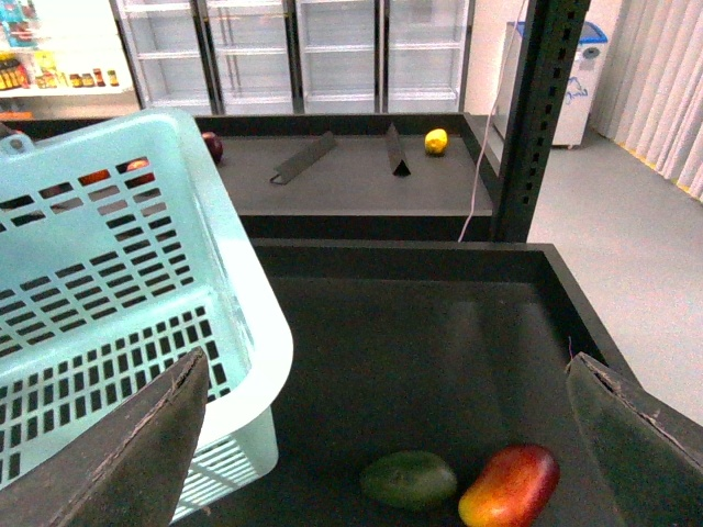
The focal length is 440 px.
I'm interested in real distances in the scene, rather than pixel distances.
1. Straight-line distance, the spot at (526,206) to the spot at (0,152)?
72.5 centimetres.
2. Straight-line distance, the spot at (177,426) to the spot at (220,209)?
20.3 centimetres.
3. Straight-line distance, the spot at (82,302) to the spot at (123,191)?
13.1 centimetres.
